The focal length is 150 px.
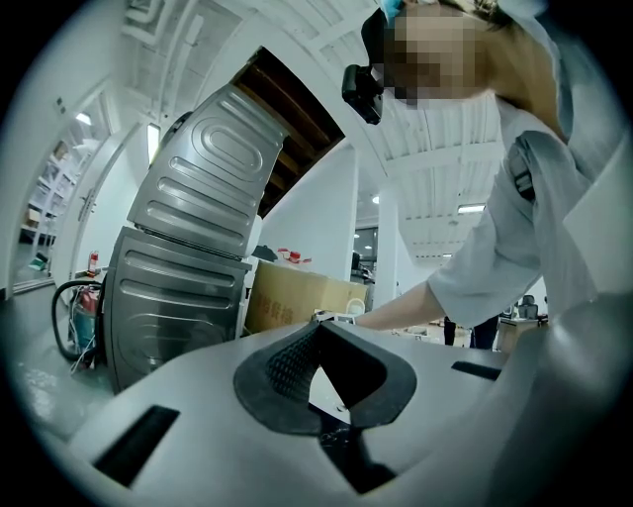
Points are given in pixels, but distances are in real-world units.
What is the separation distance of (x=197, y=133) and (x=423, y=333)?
2051 millimetres

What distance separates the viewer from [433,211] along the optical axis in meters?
2.71

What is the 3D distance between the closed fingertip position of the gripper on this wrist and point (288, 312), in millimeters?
644

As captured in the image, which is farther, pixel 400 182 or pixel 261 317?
pixel 400 182

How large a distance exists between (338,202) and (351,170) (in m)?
0.41

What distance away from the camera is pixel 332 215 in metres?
1.49

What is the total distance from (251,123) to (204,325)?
0.92 m

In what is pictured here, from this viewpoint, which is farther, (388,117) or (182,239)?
(388,117)

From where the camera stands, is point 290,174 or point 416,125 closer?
point 416,125

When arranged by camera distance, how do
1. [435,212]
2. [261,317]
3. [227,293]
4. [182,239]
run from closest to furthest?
[182,239]
[227,293]
[261,317]
[435,212]

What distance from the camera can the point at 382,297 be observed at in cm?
177.5

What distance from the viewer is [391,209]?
6.674 feet

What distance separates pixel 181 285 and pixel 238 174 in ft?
1.61

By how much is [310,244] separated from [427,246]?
13.622 ft

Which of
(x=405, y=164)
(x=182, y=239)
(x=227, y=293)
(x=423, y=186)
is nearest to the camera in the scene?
(x=182, y=239)

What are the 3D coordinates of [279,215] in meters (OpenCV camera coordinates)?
(-0.557, -0.505, 2.119)

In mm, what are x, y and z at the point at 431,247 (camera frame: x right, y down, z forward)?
(3411, -79, 3813)

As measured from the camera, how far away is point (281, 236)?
1926mm

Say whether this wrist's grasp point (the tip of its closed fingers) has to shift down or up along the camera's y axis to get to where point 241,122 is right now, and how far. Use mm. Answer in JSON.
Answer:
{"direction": "up", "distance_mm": 639}

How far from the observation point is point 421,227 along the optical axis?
3.33m

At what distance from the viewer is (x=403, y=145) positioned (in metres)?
1.59

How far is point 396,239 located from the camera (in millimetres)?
1887

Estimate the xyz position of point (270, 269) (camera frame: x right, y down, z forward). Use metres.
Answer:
(-0.277, 0.119, 0.853)

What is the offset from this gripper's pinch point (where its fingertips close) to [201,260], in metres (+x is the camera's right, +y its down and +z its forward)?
(-0.436, -0.012, 0.358)

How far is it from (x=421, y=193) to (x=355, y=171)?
1.79 m

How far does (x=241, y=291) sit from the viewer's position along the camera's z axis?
0.61m

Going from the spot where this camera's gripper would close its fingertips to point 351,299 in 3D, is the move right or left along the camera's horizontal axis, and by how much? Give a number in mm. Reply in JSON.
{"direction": "right", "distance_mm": 166}
